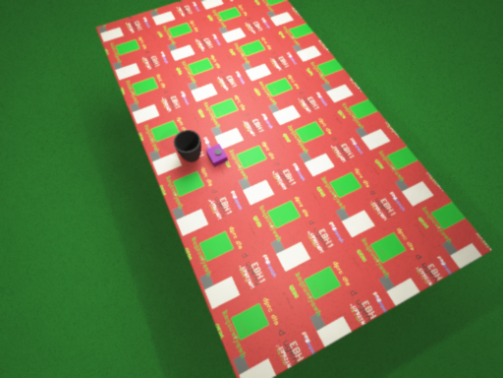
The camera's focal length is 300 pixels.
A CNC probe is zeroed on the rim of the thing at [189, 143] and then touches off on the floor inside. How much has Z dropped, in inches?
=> 3.5 inches
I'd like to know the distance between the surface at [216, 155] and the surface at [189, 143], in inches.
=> 4.4 inches
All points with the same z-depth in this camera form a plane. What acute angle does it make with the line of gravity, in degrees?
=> 66 deg
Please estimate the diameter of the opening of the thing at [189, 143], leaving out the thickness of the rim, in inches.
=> 3.1 inches
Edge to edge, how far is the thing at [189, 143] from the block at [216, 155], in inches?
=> 0.6 inches
